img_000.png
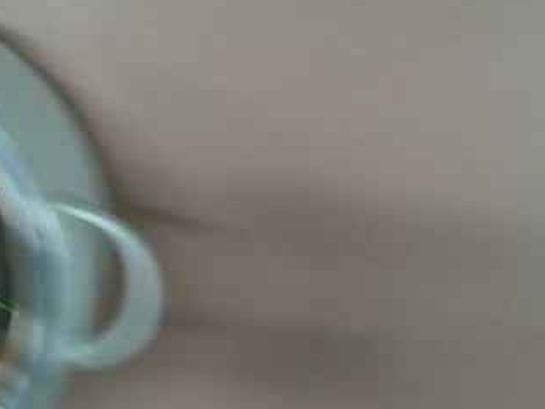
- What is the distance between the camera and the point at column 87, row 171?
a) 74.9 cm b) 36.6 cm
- b
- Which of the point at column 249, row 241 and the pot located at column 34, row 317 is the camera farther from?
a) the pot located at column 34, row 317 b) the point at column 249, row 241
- b
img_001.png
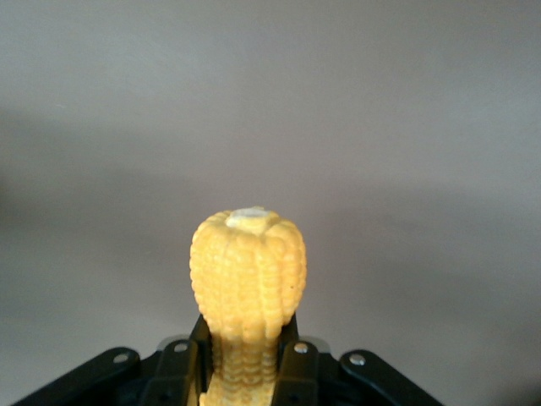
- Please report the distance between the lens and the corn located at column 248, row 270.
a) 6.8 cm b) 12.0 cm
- b
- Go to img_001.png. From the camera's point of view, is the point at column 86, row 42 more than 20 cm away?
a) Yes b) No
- a
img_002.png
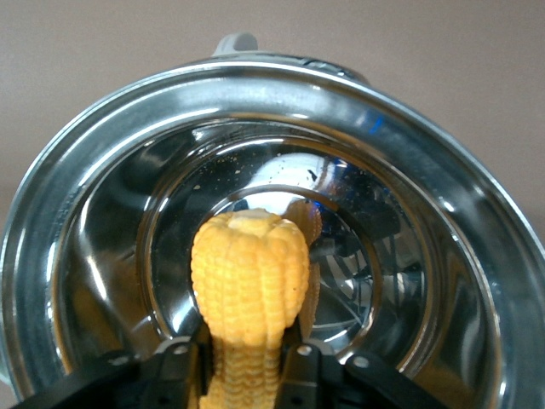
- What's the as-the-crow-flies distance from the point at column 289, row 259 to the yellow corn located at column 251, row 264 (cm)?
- 1.4 cm
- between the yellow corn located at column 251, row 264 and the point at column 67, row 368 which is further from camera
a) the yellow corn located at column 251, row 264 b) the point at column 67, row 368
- b
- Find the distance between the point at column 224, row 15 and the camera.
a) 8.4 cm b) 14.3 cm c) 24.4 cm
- c
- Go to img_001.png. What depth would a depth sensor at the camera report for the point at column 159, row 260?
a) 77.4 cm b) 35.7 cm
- b
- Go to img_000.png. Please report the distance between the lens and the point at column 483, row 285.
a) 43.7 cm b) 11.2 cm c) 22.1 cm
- a
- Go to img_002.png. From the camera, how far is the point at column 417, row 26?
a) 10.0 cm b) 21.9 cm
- b
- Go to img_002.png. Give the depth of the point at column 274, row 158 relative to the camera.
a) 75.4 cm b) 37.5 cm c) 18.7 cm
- c
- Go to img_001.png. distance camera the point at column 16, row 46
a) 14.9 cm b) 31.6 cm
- b
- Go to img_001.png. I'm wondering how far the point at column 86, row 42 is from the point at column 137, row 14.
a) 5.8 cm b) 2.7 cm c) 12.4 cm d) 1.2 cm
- a
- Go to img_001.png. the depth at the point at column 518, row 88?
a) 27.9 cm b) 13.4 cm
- a
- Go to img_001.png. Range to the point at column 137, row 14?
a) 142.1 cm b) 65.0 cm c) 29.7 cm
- c
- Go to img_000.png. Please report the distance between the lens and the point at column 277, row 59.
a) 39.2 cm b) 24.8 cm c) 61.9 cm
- a
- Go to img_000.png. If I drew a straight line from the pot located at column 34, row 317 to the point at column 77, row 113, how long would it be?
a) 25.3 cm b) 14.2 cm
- b
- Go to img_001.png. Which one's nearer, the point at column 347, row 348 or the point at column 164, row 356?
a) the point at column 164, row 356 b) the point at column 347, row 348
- a
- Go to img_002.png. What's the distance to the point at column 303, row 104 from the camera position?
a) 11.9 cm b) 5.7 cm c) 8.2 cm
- a
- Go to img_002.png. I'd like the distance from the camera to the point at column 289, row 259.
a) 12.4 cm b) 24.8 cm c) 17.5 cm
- a
